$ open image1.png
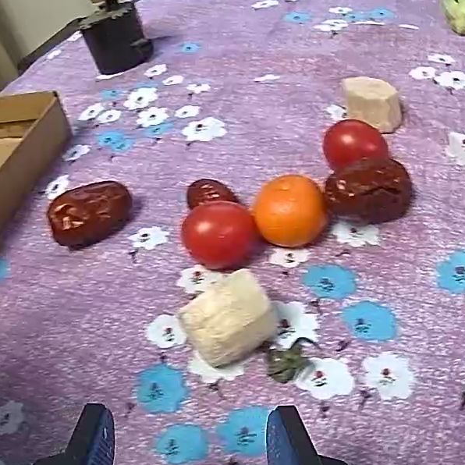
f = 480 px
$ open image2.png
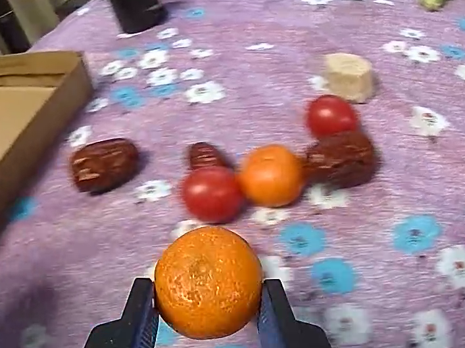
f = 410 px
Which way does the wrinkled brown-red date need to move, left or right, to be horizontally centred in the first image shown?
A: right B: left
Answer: A
